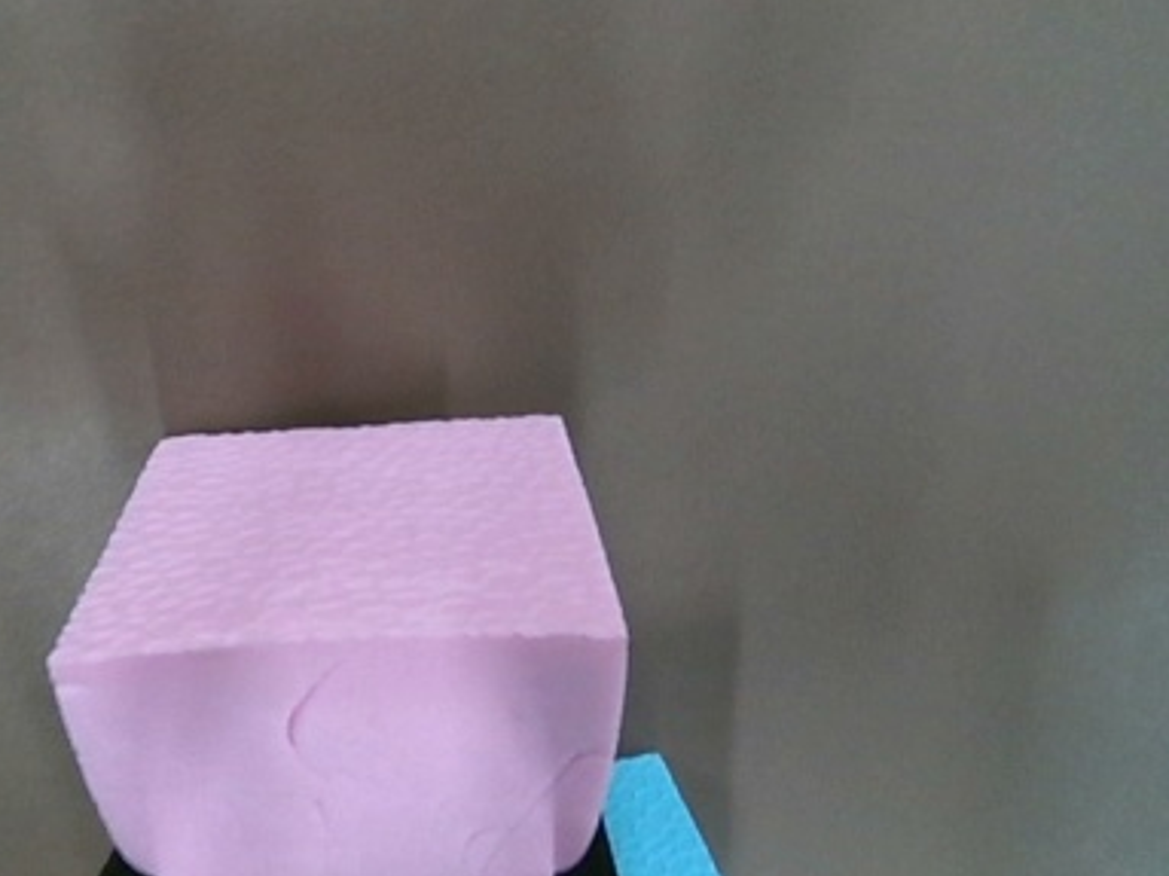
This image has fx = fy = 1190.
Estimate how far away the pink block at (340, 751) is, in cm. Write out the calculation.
Real size ≈ 5.5 cm
Endpoints: (82, 764), (615, 739)
Size in pixels = √((615 − 82)² + (764 − 739)²) = 534 px
Depth = focal length × real size / size in pixels = 1190 × 5.5 / 534 = 12.3 cm
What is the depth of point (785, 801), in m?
0.232
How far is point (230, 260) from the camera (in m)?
0.170
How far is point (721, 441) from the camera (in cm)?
19.5
